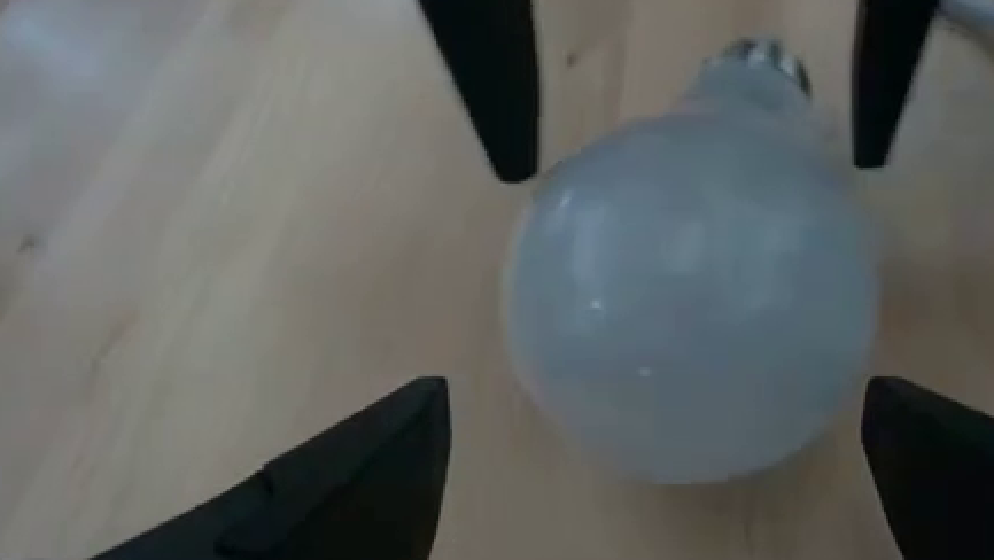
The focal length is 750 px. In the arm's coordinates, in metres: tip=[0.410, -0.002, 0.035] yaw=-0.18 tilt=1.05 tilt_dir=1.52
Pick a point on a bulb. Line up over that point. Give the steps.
Bulb: pixel (689, 271)
Where the gripper would land: (655, 410)
Gap right in the picture ≈ 0.008 m
Gap up in the picture ≈ 0.006 m
Picture right, in the arm's axes = (cos(yaw), sin(yaw)) = (cos(-0.18), sin(-0.18)) = (0.984, -0.179)
Picture up, in the arm's axes = (-sin(yaw), cos(yaw)) = (0.179, 0.984)
Move = gap right * picture right + gap up * picture up = 0.008 * (0.984, -0.179) + 0.006 * (0.179, 0.984) = (0.009, 0.004) m
Target = tip + move = (0.410, -0.002) + (0.009, 0.004) = (0.419, 0.002) m
Length of the move = sqrt(0.009^2 + 0.004^2) = 0.010 m
Already lined up (within 0.02 m)? 0.010 < 0.02, so yes
